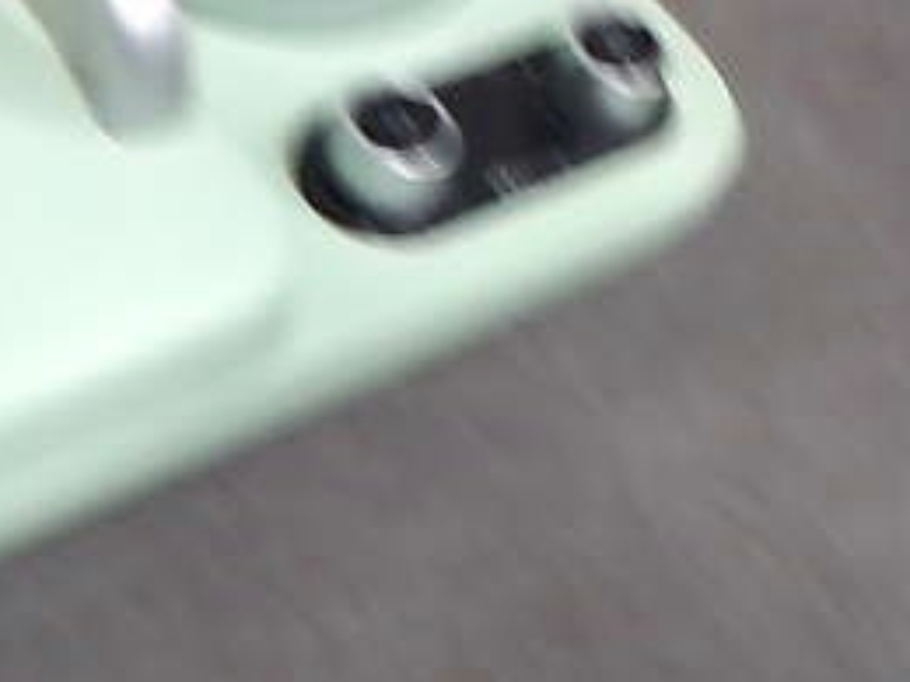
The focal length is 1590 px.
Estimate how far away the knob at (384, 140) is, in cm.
43.2
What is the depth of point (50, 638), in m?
0.407
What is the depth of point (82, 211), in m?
0.366
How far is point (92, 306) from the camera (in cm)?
35.5
